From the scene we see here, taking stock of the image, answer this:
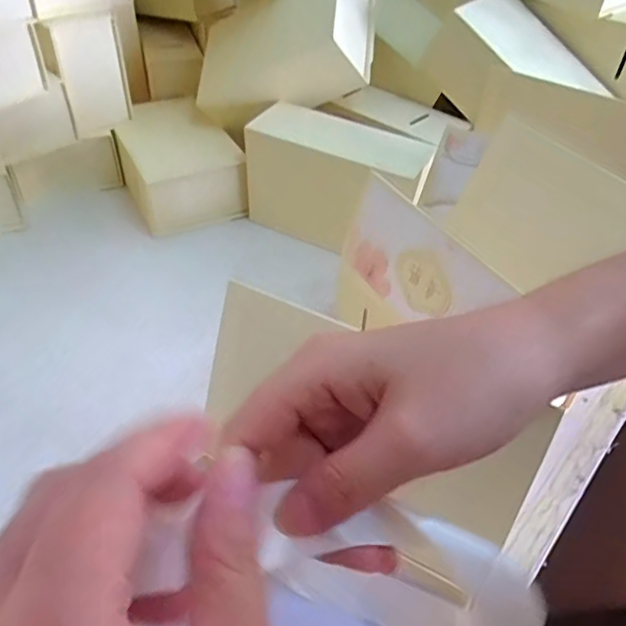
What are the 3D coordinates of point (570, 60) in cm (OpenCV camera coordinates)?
(23.4, -22.9, 52.2)

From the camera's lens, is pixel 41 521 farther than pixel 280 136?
No

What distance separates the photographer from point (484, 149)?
1.469 feet

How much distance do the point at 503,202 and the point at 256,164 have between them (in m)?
0.223

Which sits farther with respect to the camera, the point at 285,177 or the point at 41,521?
the point at 285,177

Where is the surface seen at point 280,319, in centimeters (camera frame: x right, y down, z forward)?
(-1.5, 0.3, 27.0)

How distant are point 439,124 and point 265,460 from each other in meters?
0.429

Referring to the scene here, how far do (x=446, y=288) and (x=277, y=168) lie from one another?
23.5 centimetres

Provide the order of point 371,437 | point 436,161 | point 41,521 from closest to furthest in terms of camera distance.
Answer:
point 41,521
point 371,437
point 436,161

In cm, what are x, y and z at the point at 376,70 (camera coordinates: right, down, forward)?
(6.2, -23.9, 56.7)

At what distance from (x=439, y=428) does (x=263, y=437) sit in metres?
0.054

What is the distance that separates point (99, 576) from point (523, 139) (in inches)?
15.58

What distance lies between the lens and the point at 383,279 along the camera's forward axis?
0.395 meters

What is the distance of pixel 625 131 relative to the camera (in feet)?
1.434

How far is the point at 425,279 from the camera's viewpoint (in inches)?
14.20

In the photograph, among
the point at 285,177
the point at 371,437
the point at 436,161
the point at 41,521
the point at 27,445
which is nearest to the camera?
the point at 41,521

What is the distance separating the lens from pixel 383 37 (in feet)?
1.787

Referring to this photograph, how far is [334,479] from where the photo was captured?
17.1 centimetres

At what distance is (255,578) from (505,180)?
1.215ft

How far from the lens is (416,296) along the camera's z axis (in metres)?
0.368

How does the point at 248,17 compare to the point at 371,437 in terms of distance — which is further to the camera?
the point at 248,17

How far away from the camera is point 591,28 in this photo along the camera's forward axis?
50.3cm

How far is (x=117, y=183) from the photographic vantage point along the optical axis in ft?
1.981
